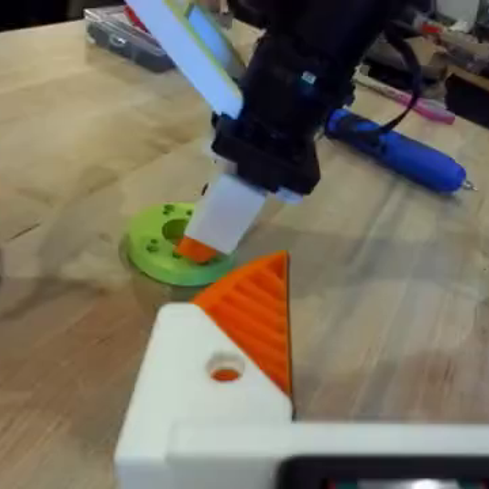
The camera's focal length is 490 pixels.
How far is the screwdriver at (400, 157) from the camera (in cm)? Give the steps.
Actual size ≈ 4.4 cm
Edges: (394, 170), (410, 138)
Apparent size = √((410 - 394)² + (170 - 138)²) = 36 px
Depth = focal length × actual size / apparent size = 490 × 4.4 / 36 = 59.9 cm
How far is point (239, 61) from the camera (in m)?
0.310
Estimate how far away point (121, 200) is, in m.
0.441
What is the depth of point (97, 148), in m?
0.495
